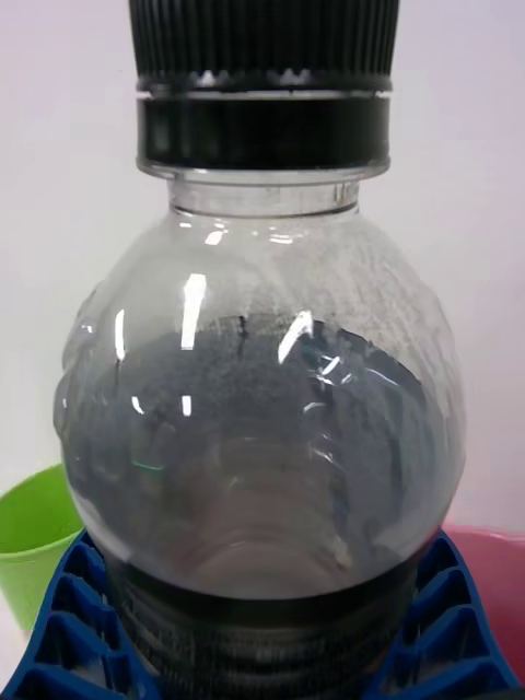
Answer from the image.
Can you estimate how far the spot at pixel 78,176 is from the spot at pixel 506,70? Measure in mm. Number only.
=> 333
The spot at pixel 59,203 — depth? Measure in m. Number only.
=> 0.385
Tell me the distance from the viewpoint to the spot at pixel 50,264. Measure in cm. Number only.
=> 42.1
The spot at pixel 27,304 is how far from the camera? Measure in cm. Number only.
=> 46.7
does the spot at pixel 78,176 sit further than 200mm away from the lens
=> Yep.
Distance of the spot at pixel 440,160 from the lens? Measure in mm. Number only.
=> 312
